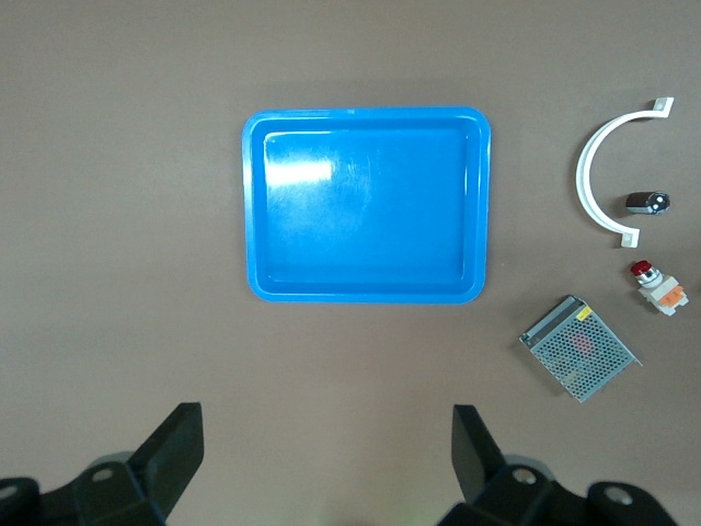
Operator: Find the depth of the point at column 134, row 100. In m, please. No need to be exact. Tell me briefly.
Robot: Roughly 0.60 meters.
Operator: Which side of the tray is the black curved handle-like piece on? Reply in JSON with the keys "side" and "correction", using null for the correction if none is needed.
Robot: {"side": "right", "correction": "The curved handle-like piece is white, not black."}
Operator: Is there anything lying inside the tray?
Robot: No, the tray is empty.
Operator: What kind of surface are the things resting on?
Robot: A plain, smooth grey-beige surface
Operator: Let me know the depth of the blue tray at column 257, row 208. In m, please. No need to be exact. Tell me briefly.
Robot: 0.60 meters from the camera.
